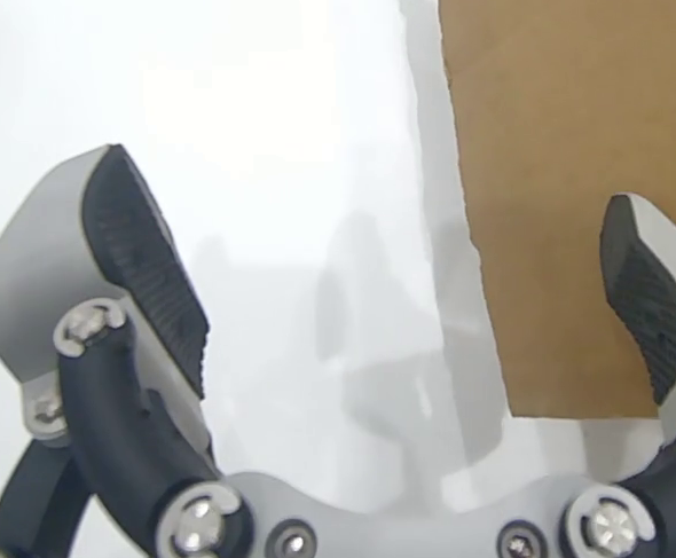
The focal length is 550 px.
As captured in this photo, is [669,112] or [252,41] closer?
[669,112]

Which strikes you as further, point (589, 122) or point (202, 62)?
point (202, 62)

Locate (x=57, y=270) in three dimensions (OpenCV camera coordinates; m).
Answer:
(-0.040, -0.001, 0.083)

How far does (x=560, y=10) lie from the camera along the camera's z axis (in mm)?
157

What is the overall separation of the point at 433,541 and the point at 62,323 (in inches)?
2.17

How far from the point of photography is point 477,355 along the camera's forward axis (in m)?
0.222

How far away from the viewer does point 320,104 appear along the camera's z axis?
248 mm

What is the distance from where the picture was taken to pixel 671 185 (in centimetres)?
12.7

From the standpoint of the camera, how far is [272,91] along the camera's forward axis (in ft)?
0.824

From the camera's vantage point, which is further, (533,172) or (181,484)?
(533,172)

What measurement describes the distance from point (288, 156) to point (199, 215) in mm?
46

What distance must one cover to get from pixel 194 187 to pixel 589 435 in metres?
0.191

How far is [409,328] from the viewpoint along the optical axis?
0.227 metres

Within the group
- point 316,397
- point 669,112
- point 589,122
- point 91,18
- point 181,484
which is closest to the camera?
point 181,484

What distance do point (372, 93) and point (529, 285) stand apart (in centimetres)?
11.8

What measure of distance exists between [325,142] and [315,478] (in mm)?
136

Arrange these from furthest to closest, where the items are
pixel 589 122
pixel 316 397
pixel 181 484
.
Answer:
pixel 316 397 > pixel 589 122 > pixel 181 484

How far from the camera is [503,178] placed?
0.196m

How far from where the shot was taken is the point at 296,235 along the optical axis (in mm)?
238

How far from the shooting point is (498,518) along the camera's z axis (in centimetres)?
6.6

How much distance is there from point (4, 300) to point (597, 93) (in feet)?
0.492

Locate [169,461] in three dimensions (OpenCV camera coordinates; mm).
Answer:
(-20, 22, 74)

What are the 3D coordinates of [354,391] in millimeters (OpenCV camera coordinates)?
(7, 43, 225)
